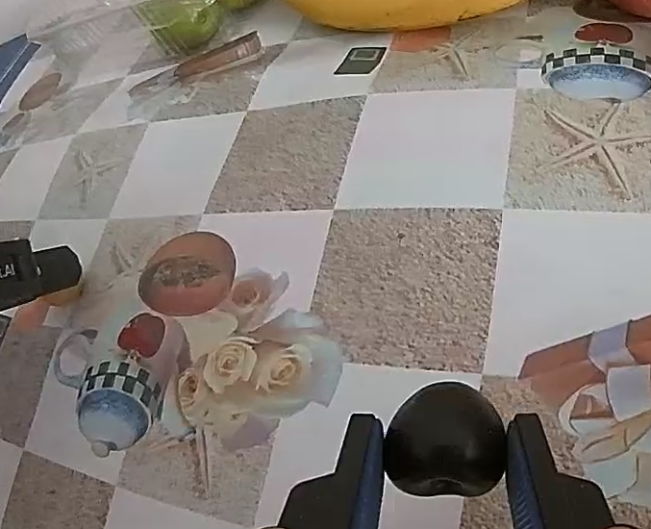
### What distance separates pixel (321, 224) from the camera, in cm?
22.9 centimetres

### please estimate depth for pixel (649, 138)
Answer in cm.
19.0 centimetres

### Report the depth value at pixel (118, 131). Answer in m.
0.329 metres

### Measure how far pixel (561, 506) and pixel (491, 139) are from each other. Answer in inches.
6.5 inches

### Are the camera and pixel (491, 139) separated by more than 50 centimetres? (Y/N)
N

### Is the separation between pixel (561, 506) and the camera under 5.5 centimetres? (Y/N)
N

